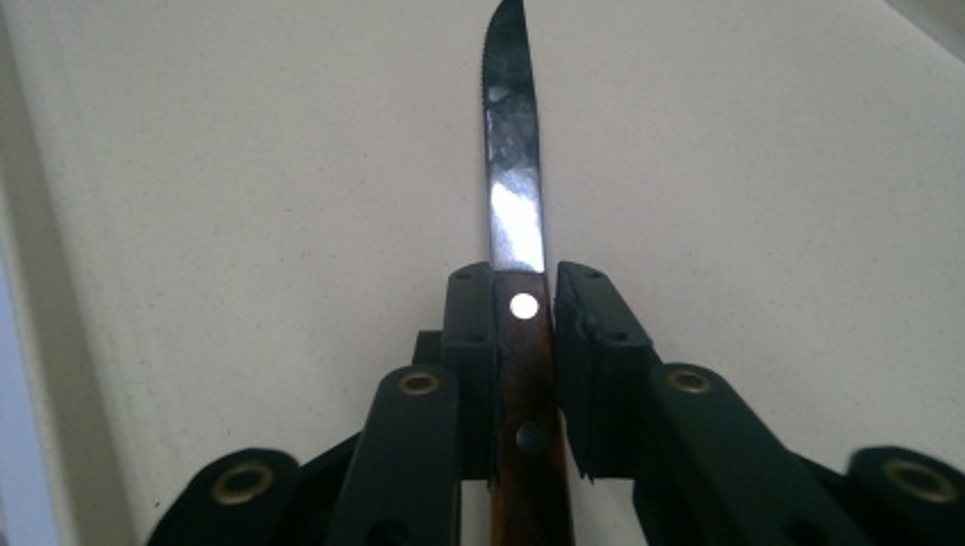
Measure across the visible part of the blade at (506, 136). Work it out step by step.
True span ≈ 1.2 cm
Endpoints: (485, 138), (537, 135)
Apparent span = √((537 − 485)² + (138 − 135)²) = 52 px
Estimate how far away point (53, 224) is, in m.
0.122
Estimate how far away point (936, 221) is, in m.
0.131
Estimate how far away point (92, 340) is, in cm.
11.1
